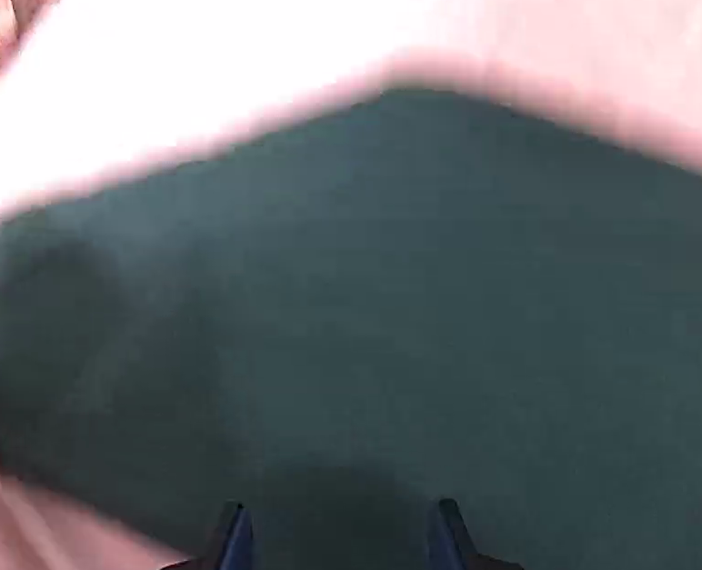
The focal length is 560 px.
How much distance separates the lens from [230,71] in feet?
0.978

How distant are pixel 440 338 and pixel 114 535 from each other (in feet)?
0.455

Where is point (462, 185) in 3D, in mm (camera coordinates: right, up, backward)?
(39, 35, -193)

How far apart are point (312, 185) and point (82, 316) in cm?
12.0

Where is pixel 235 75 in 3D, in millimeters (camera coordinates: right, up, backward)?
(-63, 119, -295)

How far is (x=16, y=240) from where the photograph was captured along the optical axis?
11.36 inches

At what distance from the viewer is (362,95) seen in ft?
0.816

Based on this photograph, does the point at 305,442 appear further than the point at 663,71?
No

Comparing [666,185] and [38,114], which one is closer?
[666,185]

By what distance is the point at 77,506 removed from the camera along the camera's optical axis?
0.632ft

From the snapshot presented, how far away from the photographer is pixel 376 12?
10.80 inches

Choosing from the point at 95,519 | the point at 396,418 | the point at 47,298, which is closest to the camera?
the point at 396,418

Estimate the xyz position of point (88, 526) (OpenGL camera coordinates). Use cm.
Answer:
(-10.3, -9.1, -18.6)

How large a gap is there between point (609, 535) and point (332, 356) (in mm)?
102

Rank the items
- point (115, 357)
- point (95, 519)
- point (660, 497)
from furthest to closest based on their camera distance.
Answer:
1. point (115, 357)
2. point (95, 519)
3. point (660, 497)

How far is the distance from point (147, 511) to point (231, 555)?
106 mm

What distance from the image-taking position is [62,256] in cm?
25.8

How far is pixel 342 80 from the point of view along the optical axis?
10.17 inches

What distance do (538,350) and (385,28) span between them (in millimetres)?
189

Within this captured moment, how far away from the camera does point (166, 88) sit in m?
0.317

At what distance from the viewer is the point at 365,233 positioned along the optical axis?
19.8 centimetres

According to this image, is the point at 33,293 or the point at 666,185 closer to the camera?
the point at 666,185

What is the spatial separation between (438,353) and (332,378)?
35mm
